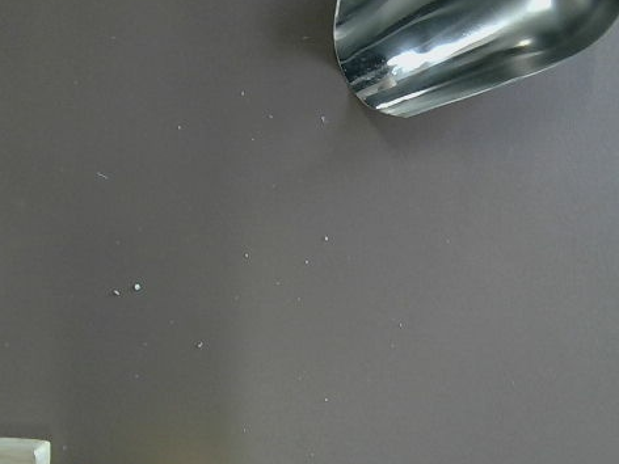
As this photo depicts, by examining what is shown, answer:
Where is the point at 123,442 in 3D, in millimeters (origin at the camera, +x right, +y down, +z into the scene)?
(-100, 114, 333)

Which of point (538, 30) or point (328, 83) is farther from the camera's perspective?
point (328, 83)

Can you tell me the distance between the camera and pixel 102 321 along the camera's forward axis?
13.02 inches

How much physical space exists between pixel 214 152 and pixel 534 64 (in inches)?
6.69

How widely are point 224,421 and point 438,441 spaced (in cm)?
11.8

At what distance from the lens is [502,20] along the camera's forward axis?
300 mm

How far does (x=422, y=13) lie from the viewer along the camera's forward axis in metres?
0.303

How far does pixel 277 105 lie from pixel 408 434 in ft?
0.633

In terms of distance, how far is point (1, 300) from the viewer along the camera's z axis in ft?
1.086

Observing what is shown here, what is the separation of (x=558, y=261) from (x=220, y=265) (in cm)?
18.4

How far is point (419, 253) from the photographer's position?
1.071 ft

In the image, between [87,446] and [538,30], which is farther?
[87,446]

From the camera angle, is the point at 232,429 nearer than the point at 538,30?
No

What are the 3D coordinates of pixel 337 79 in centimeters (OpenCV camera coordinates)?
(1.5, -8.1, 32.5)

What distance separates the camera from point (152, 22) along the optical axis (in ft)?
1.068

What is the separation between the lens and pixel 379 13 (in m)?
0.306

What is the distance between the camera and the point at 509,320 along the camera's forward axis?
32.7cm

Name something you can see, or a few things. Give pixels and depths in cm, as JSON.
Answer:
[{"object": "metal scoop", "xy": [483, 9], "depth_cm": 30.0}]
